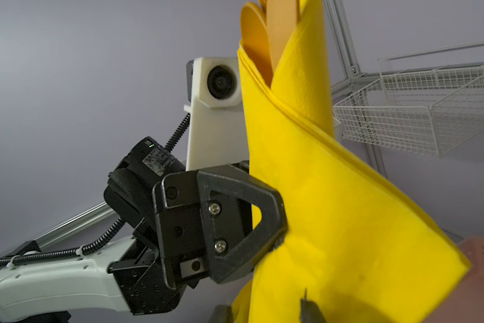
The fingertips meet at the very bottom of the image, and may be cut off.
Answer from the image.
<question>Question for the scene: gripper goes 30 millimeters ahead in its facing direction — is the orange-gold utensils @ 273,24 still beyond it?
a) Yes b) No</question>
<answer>a) Yes</answer>
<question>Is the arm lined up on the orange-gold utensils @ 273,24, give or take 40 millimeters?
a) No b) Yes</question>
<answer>a) No</answer>
